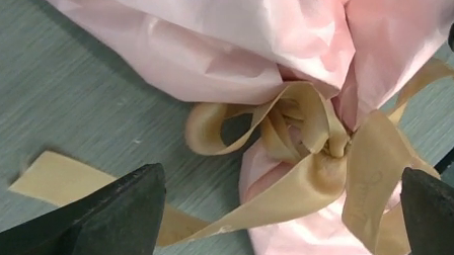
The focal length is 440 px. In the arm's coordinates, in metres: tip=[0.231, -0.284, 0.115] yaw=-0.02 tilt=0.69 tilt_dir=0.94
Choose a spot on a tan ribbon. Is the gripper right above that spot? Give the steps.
Tan ribbon: pixel (356, 164)
Going straight down, the gripper lands at: (220, 116)
Error right in the image ~ 0.042 m
Error up in the image ~ -0.011 m
Image right, in the arm's axes = (cos(yaw), sin(yaw)) = (cos(-0.02), sin(-0.02)) = (1.000, -0.020)
Image up, in the arm's axes = (-sin(yaw), cos(yaw)) = (0.020, 1.000)
Move = error right * image right + error up * image up = 0.042 * (1.000, -0.020) + (-0.011) * (0.020, 1.000) = (0.042, -0.012) m
Goal = tip + move = (0.231, -0.284) + (0.042, -0.012) = (0.273, -0.296) m
Distance to move = sqrt(0.042**2 + (-0.012)**2) = 0.044 m
Lined up (within 0.02 m)? 0.044 >= 0.02, so no
